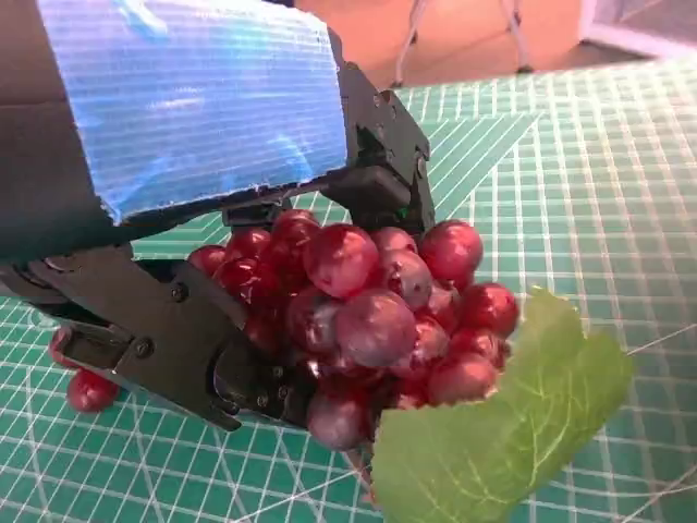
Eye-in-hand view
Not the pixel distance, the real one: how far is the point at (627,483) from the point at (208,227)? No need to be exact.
~8 in.
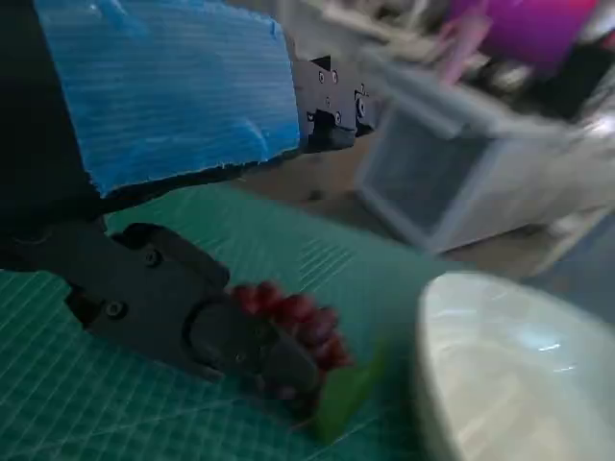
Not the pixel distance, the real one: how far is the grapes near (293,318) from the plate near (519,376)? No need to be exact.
~9 in.
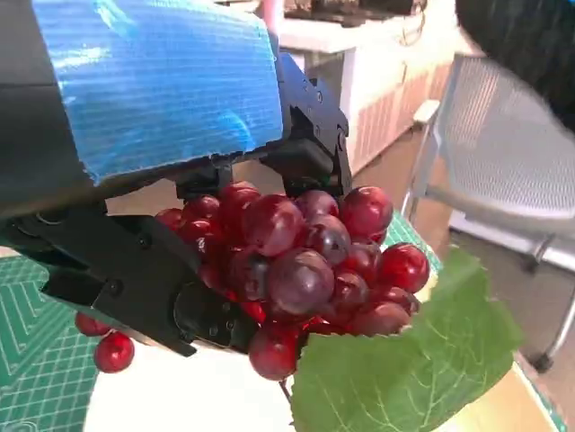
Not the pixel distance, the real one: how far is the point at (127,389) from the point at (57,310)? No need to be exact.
~10 in.
